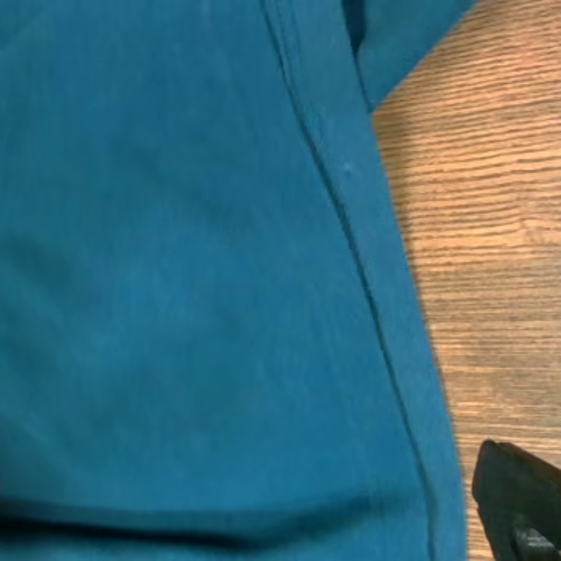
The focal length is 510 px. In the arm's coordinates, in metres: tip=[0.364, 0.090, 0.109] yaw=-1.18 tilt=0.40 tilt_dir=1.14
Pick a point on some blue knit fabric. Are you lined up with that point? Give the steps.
Blue knit fabric: pixel (80, 264)
Where the gripper would land: (327, 325)
Gap right in the picture ≈ -0.116 m
Gap up in the picture ≈ 0.021 m
Picture right, in the arm's axes = (cos(yaw), sin(yaw)) = (cos(-1.18), sin(-1.18)) = (0.381, -0.925)
Picture up, in the arm's axes = (-sin(yaw), cos(yaw)) = (0.925, 0.381)
Move = gap right × picture right + gap up × picture up = -0.116 × (0.381, -0.925) + 0.021 × (0.925, 0.381) = (-0.025, 0.115) m
Target = tip + move = (0.364, 0.090) + (-0.025, 0.115) = (0.339, 0.205) m
Length of the move = √((-0.025)² + 0.115²) = 0.118 m
Lined up (within 0.02 m)? 0.118 ≥ 0.02, so no
